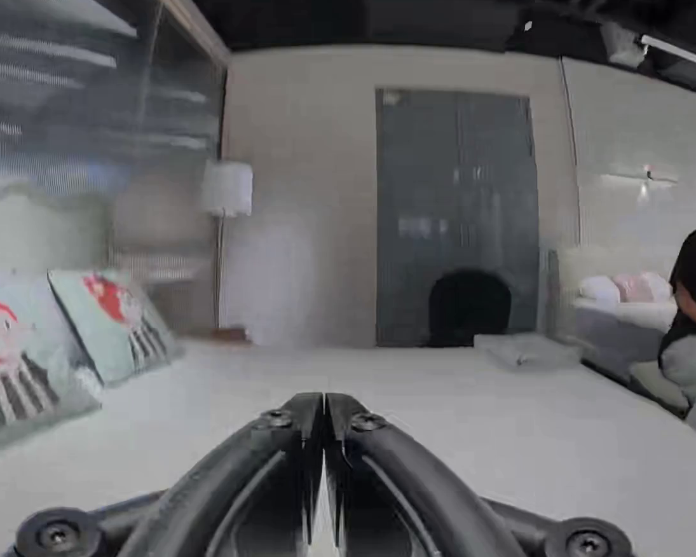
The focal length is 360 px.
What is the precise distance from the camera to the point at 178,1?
5.968 ft

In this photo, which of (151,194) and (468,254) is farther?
(468,254)

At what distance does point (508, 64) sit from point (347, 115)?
1668 mm

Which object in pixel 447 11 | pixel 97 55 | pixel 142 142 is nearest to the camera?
pixel 97 55

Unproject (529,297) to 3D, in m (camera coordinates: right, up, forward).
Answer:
(1.628, -0.192, 2.991)

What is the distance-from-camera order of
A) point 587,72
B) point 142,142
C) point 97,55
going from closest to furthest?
point 97,55 → point 142,142 → point 587,72

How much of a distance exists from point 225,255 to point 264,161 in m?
0.889

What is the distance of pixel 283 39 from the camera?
114.38 inches

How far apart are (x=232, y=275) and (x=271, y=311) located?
46.0 centimetres

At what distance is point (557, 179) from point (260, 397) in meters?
3.156

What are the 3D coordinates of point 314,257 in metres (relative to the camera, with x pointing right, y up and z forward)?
(-0.276, 0.172, 3.004)

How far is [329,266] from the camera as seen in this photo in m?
3.006

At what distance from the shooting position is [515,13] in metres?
2.169

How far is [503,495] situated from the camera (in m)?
0.496

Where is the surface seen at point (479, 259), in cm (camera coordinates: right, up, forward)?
(113.5, 15.4, 298.5)

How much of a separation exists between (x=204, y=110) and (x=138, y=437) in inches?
107.10

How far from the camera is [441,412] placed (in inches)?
33.19

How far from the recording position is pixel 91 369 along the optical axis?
893 mm

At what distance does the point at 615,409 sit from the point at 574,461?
1.000 ft

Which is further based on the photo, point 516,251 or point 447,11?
point 516,251

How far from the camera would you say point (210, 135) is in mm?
2763

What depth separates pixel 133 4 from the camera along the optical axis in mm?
1425

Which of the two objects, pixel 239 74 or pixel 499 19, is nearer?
pixel 499 19
